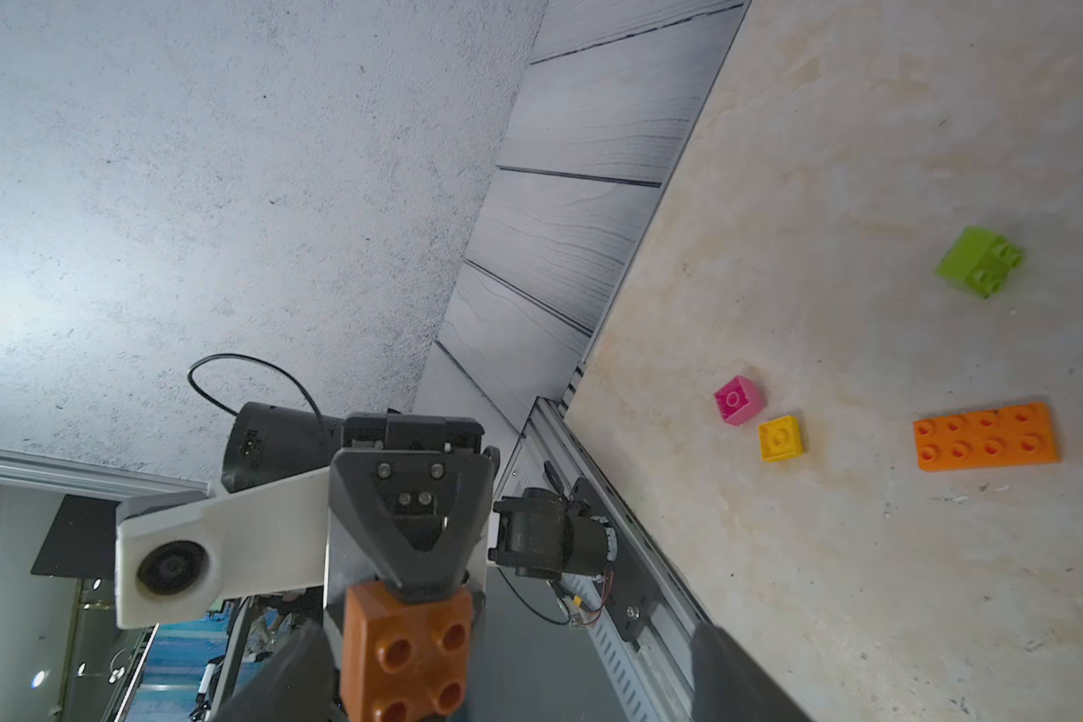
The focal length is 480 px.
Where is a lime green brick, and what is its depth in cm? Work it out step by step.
Position in the image: (979, 261)
Opposite edges: (953, 244), (1007, 280)
Size in the image = √((1007 - 953)² + (280 - 244)²) = 65 px
Actual size ≈ 4.0 cm
Distance = focal length · actual size / size in the image = 480 · 4.0 / 65 = 29.5 cm
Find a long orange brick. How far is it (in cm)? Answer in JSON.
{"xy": [985, 434], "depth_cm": 29.1}
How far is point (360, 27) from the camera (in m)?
0.560
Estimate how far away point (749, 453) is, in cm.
44.0
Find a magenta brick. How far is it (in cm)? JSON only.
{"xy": [740, 398], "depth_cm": 44.5}
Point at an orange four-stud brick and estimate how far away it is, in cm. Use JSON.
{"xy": [400, 679], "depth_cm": 12.4}
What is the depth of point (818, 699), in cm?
34.1
